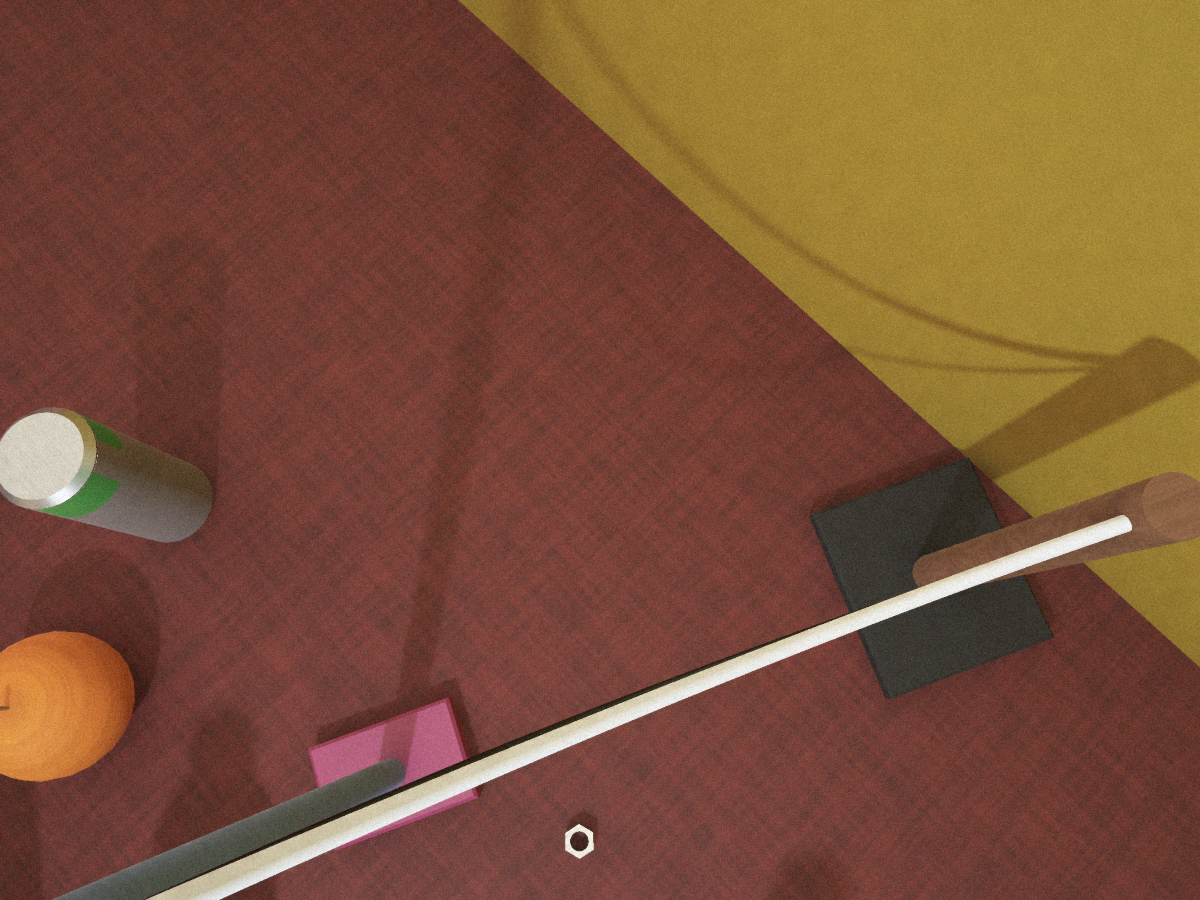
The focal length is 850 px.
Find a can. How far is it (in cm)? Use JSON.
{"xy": [101, 477], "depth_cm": 43.8}
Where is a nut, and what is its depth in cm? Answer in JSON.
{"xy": [572, 848], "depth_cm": 49.4}
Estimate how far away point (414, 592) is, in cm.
54.0
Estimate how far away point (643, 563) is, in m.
0.540
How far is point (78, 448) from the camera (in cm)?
42.9
